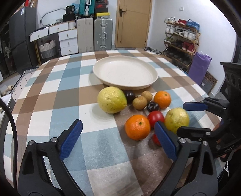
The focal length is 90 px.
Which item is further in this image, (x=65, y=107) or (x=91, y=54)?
(x=91, y=54)

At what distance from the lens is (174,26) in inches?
46.98

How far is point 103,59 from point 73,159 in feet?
1.12

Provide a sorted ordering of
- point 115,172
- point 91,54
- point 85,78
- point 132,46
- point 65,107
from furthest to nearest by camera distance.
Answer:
1. point 132,46
2. point 91,54
3. point 85,78
4. point 65,107
5. point 115,172

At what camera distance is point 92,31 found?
1442 millimetres

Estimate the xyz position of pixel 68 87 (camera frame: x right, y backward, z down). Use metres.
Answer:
(-0.152, -0.254, -0.021)

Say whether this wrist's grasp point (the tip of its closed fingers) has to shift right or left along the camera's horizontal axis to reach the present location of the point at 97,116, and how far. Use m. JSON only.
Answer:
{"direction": "left", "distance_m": 0.043}

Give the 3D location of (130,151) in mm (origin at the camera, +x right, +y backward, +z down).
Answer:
(23, -140, 100)

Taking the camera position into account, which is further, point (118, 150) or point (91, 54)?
point (91, 54)

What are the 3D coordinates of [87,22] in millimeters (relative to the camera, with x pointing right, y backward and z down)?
(-574, -1287, -1357)

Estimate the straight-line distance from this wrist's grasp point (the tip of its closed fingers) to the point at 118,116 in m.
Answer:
0.07

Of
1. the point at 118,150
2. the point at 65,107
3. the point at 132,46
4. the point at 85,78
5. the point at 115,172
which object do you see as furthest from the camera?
the point at 132,46

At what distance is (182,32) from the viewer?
1081 millimetres

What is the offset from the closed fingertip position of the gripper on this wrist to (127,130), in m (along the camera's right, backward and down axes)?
(0.016, -0.018, 0.026)

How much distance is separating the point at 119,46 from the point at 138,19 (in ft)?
3.18

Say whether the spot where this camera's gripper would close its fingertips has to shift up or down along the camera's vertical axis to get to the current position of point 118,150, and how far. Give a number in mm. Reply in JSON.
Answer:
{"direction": "down", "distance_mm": 62}

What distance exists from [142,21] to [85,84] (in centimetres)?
267.2

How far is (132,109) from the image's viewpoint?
0.21m

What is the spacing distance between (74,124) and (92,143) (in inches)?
3.06

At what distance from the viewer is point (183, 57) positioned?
1375 millimetres

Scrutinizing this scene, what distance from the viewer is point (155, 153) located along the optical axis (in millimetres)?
136

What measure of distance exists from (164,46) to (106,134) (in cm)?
249.4

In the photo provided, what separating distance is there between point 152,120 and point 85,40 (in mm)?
1916

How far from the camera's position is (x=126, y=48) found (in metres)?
2.36

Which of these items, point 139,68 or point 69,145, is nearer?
point 69,145

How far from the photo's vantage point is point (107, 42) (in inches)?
65.47

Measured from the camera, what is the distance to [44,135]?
13.6 centimetres
